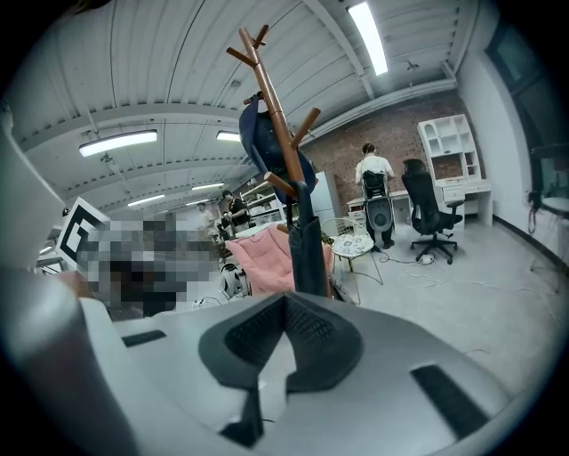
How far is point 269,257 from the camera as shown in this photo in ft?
3.886

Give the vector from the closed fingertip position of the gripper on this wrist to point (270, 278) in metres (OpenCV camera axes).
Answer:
(-0.082, 0.267, 0.679)

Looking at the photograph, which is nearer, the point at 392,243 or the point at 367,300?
the point at 367,300

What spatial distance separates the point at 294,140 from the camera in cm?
24.0

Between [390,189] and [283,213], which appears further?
[283,213]

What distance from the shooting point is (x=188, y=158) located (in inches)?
103.02

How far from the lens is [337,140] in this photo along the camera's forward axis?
2.632 metres

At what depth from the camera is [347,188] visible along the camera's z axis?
285.5cm

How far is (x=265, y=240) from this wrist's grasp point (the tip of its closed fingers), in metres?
1.154

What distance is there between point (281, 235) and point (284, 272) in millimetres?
367

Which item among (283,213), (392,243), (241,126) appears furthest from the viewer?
(283,213)

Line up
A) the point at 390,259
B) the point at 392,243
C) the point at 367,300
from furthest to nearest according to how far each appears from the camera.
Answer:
1. the point at 392,243
2. the point at 390,259
3. the point at 367,300

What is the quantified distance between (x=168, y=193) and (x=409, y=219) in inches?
250.33

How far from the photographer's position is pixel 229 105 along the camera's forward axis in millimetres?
1590

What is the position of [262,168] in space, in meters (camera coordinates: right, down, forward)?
(-0.042, -0.108, 0.239)

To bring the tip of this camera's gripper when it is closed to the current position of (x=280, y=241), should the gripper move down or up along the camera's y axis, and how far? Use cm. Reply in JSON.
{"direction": "down", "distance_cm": 10.3}

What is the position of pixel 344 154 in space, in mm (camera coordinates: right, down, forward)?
(1324, -1594, 2646)

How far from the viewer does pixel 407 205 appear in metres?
1.975

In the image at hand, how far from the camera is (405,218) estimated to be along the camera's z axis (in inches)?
81.41

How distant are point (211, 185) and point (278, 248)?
412.9 centimetres

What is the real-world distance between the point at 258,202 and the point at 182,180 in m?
2.524

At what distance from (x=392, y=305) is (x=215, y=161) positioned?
4.416m

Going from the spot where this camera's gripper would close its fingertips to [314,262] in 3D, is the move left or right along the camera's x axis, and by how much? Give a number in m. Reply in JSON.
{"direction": "right", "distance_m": 0.059}

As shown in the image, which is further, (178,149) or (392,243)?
(178,149)

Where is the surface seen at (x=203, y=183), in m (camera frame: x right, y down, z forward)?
(-2.821, -1.475, 4.078)

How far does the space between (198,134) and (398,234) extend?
157.39 inches

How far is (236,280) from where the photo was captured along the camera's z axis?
66.34 inches
